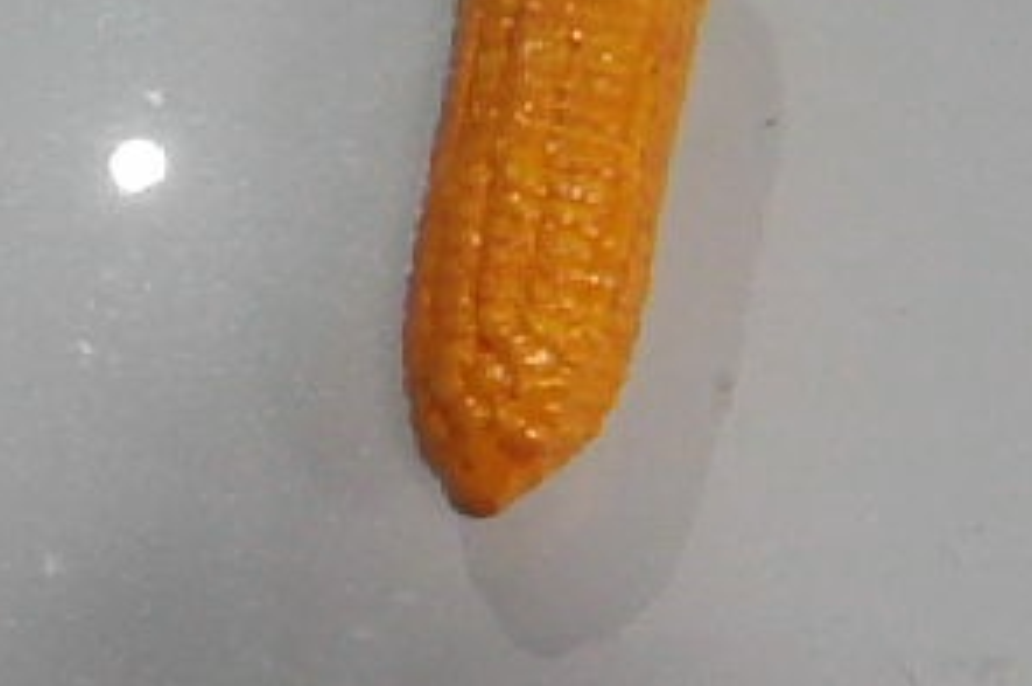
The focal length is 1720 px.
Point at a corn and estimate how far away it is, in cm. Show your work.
Position in the image: (564, 124)
Opposite edges: (441, 121), (670, 157)
Span in the image = √((670 - 441)² + (157 - 121)²) = 232 px
True span ≈ 3.8 cm
Depth = focal length · true span / span in the image = 1720 · 3.8 / 232 = 28.2 cm
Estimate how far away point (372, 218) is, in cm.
32.0
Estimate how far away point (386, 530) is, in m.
0.30
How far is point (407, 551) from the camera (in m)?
0.30
